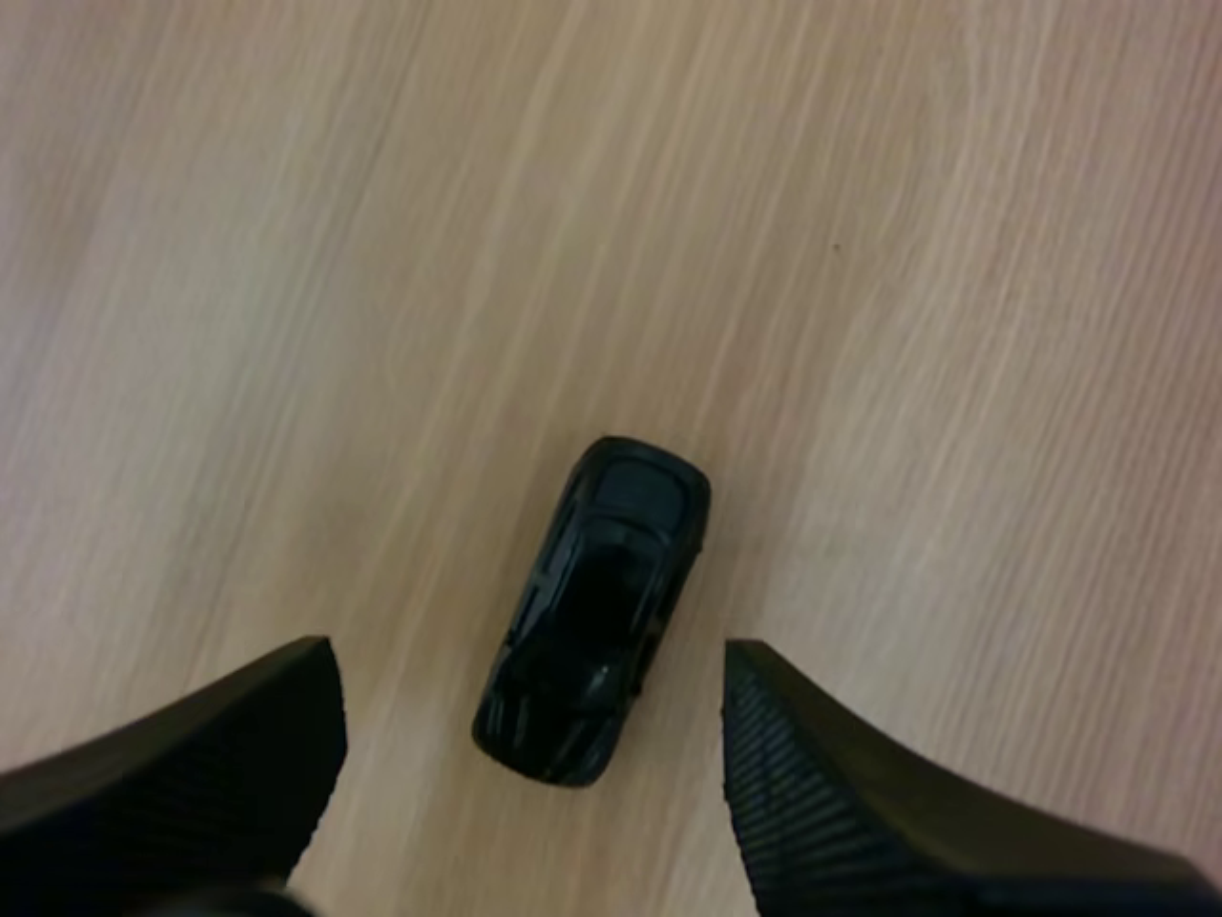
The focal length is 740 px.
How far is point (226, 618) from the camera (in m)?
0.15
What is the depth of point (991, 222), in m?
0.16
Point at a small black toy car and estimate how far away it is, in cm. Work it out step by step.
Location: (625, 533)
Endpoints: (527, 776), (661, 449)
Size in pixels = sqrt((661 - 527)^2 + (776 - 449)^2) = 353 px
Real size ≈ 6.7 cm
Depth = focal length * real size / size in pixels = 740 * 6.7 / 353 = 14.0 cm
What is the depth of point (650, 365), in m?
0.16
